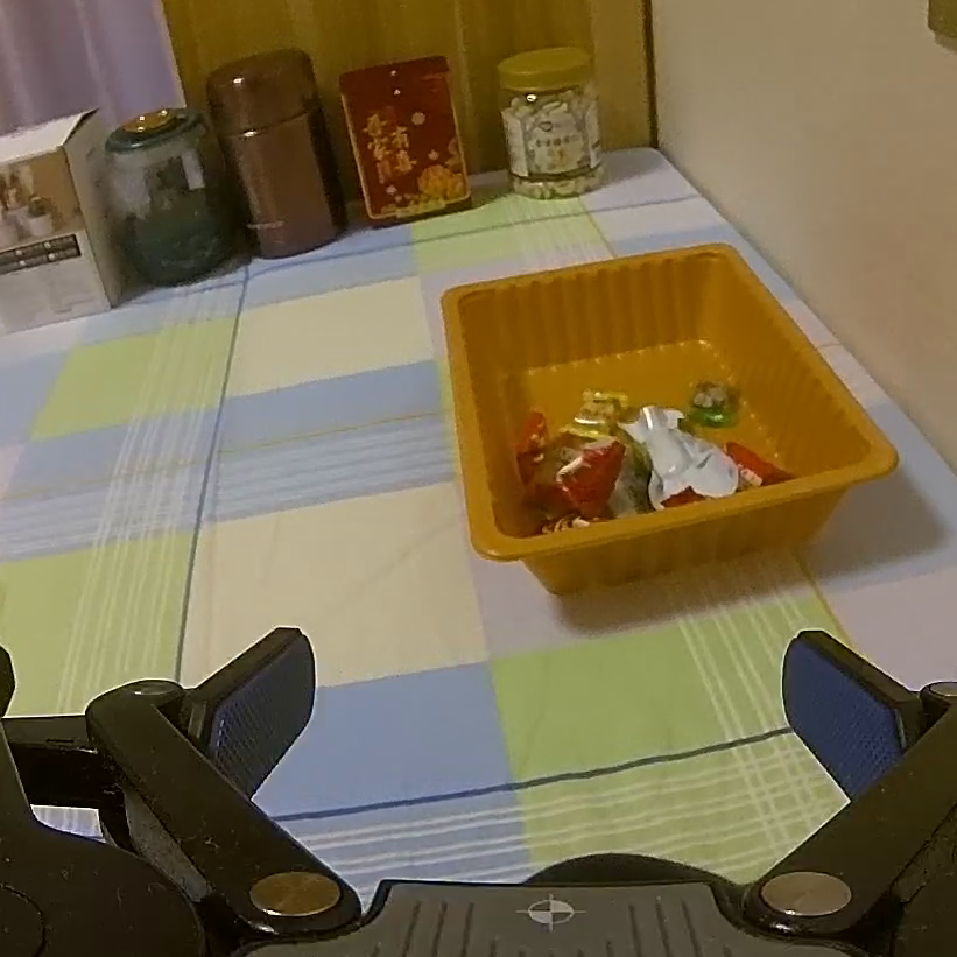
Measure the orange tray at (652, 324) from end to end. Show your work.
Physical size ≈ 21.5 cm
Opposite edges: (458, 449), (837, 377)
Apparent size = √((837 − 458)² + (449 − 377)²) = 386 px
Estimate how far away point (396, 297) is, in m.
0.742
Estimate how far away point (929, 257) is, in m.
0.475
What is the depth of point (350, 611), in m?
0.464
